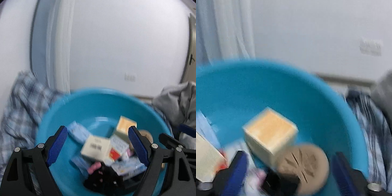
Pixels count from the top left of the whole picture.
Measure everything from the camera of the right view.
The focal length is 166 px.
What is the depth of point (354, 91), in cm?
31.9
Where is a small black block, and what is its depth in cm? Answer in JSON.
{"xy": [279, 183], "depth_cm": 18.4}
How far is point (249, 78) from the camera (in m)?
0.301
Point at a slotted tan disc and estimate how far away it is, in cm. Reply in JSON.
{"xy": [305, 170], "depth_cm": 21.7}
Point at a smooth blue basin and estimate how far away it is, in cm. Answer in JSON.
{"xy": [246, 85], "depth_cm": 30.4}
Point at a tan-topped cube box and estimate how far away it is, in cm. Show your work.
Location: (270, 132)
Edges: (251, 120), (286, 149)
Apparent size = √((286 − 251)² + (149 − 120)²) = 45 px
Actual size ≈ 6.8 cm
Distance from the camera = focal length × actual size / apparent size = 166 × 6.8 / 45 = 25.1 cm
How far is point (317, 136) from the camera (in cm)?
25.3
